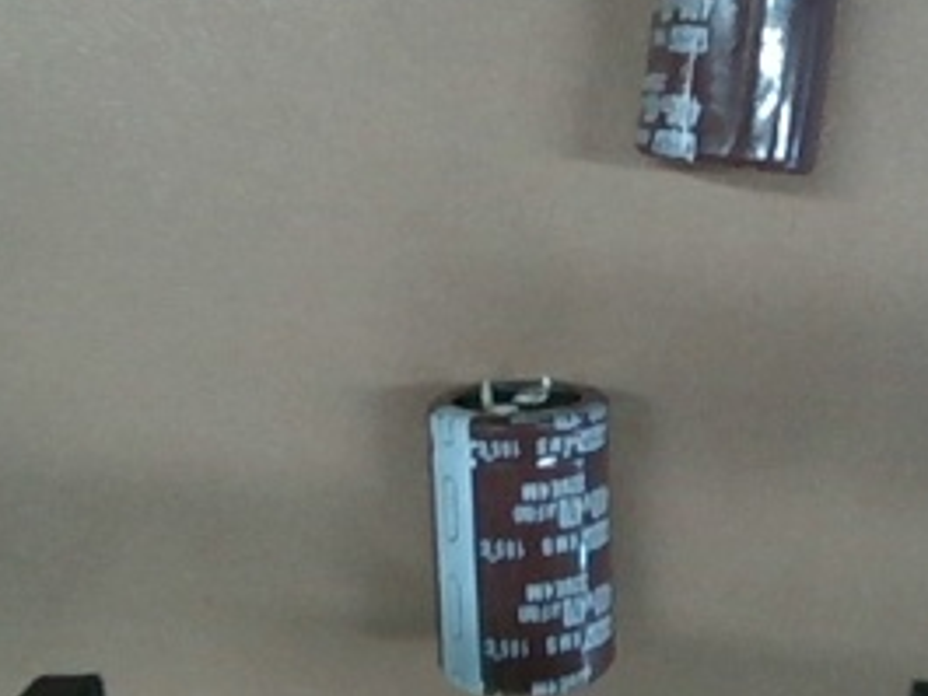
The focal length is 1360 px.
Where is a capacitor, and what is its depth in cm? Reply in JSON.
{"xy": [523, 540], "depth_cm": 21.5}
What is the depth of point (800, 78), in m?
0.212
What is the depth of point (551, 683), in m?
0.217
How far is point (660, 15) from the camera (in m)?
0.216
